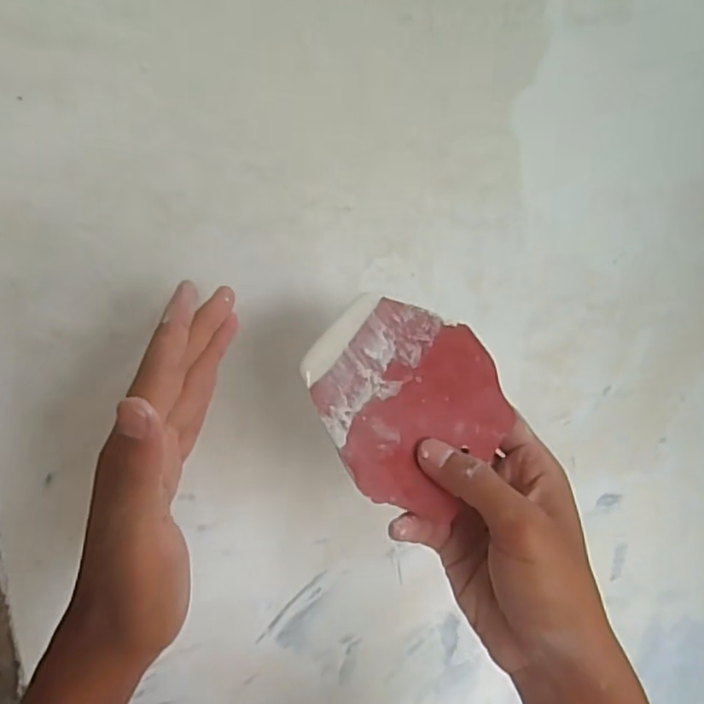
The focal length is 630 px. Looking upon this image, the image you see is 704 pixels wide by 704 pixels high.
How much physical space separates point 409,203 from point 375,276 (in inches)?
2.15

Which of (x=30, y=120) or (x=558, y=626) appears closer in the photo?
(x=558, y=626)

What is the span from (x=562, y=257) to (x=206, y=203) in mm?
290

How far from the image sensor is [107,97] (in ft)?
1.050

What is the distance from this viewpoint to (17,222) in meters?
0.320

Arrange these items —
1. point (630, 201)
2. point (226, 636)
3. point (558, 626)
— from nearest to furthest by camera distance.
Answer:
point (558, 626) → point (226, 636) → point (630, 201)

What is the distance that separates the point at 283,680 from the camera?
1.673 feet

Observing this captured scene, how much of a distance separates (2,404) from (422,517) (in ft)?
0.742

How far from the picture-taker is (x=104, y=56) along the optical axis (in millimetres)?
313

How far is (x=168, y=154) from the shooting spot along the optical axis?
344mm

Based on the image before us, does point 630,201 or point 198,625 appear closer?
point 198,625

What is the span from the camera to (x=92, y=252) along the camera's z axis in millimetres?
341

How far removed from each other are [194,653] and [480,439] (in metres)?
0.281

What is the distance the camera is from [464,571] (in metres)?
0.320

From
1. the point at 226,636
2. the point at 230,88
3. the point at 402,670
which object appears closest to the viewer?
the point at 230,88

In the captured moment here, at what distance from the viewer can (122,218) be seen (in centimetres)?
34.2

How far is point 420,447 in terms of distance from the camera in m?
0.300

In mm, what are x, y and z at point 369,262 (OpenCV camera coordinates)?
(13, -61, 425)

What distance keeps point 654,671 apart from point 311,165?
0.777 meters

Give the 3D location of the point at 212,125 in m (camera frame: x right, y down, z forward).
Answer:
(-0.077, -0.126, 0.351)

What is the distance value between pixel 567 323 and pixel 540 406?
76 mm

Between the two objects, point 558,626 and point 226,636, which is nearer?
point 558,626

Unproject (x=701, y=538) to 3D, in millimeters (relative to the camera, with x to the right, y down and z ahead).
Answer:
(433, 231, 761)
